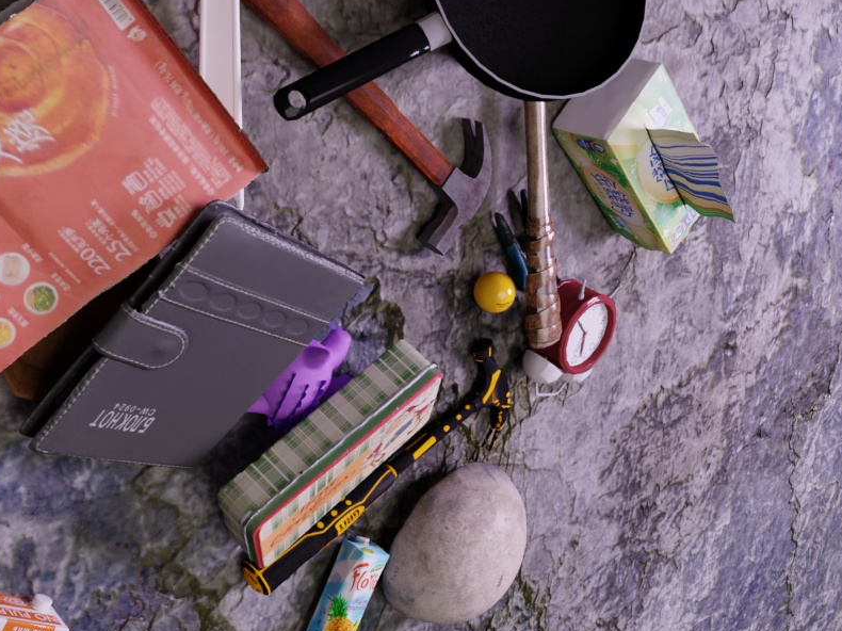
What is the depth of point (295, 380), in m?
0.765
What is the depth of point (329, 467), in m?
0.797
